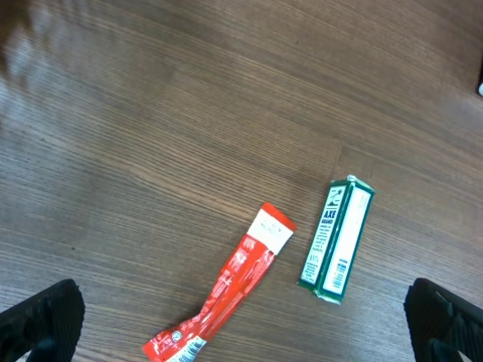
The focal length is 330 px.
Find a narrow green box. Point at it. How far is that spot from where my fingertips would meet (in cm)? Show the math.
Where the fingertips would meet: at (243, 297), depth ≈ 9.5 cm
Narrow green box: at (342, 220), depth ≈ 26.0 cm
Ahead = object depth − fingertip depth = 26.0 − 9.5 = 16.5 cm
Right of the fingertips ≈ 7.8 cm
Down from the fingertips ≈ -0.3 cm
Distance = √(ahead² + right² + down²) = √(16.5² + 7.8² + (-0.3)²) = 18.3 cm
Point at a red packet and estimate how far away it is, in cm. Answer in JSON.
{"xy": [175, 346], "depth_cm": 23.8}
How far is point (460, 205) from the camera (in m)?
0.334
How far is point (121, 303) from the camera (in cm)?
24.0
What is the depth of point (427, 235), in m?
0.319
